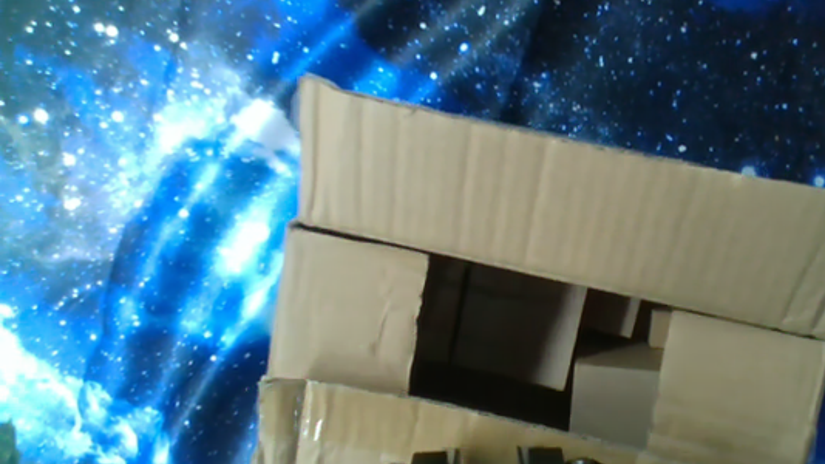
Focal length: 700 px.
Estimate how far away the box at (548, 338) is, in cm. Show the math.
Actual span ≈ 20.5 cm
Opposite edges: (281, 284), (819, 393)
Span in pixels = √((819 - 281)² + (393 - 284)²) = 549 px
Distance from the camera = focal length × actual span / span in pixels = 700 × 20.5 / 549 = 26.1 cm
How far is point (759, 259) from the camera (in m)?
0.24
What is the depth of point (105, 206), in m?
0.43
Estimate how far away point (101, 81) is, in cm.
41.9
